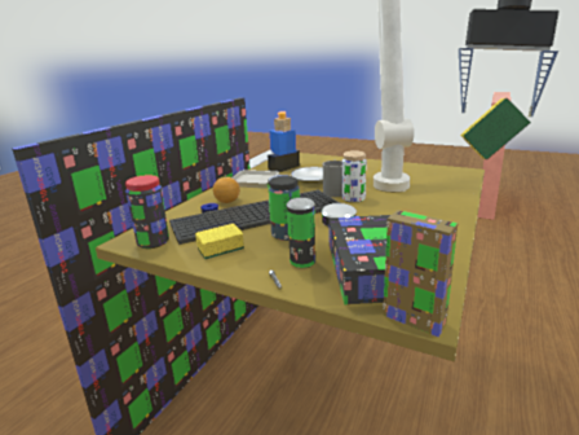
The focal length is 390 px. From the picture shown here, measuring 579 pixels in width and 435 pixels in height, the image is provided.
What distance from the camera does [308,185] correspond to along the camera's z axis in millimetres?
1238

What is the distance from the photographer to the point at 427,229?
543 millimetres

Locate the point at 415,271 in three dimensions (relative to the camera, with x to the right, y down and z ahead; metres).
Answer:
(0.185, 0.078, 0.579)

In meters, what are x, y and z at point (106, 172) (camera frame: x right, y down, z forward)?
(-0.521, -0.128, 1.117)

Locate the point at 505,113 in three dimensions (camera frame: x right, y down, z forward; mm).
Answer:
(371, -178, 654)

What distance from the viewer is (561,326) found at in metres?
1.809

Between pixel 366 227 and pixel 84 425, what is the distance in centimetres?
133.3

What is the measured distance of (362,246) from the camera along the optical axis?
721 mm

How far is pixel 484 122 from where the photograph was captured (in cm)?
66.5

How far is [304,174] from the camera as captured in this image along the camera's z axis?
1.317 metres

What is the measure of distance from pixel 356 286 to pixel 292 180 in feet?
0.986

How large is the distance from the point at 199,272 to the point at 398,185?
639mm

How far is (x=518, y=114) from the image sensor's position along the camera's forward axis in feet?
2.135

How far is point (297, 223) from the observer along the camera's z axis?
74.4 cm

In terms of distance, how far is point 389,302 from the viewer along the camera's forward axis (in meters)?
0.628

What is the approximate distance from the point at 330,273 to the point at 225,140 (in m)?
0.978

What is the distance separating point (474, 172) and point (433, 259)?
865 millimetres
